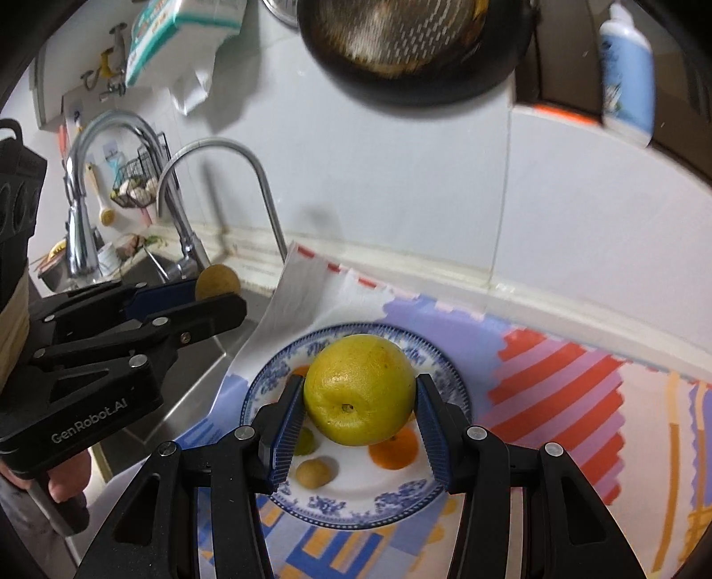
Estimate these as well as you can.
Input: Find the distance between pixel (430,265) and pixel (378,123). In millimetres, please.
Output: About 177 mm.
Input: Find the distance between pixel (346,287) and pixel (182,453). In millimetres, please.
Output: About 308 mm.
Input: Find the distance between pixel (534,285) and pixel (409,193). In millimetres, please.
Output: About 176 mm.
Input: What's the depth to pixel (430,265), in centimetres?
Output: 32.4 cm.
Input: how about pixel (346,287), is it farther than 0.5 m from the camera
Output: no
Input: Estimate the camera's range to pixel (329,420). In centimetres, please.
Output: It's 9.7 cm away.
